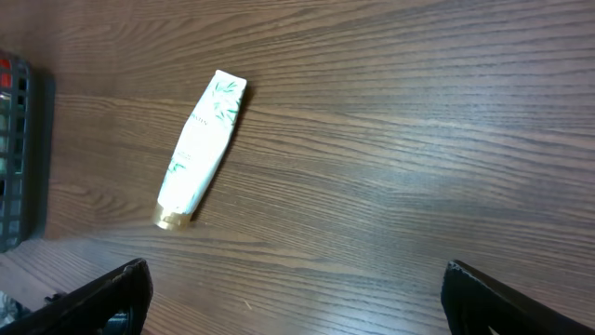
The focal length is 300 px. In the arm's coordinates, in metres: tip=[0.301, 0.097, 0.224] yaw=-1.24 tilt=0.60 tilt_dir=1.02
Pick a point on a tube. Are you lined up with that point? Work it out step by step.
Tube: at (203, 140)
Spot straight below the gripper: (386, 205)
Offset right in the image: about -0.217 m
Offset up in the image: about 0.072 m
Image right, in the arm's axes = (cos(yaw), sin(yaw)) = (cos(-1.24), sin(-1.24)) = (0.325, -0.946)
Image up, in the arm's axes = (-sin(yaw), cos(yaw)) = (0.946, 0.325)
Move = offset right * image right + offset up * image up = -0.217 * (0.325, -0.946) + 0.072 * (0.946, 0.325) = (-0.002, 0.229) m
New position = tip + move = (0.301, 0.097) + (-0.002, 0.229) = (0.299, 0.326) m
Distance to move = sqrt((-0.002)^2 + 0.229^2) = 0.229 m
Lined up (within 0.02 m)? 0.229 >= 0.02, so no
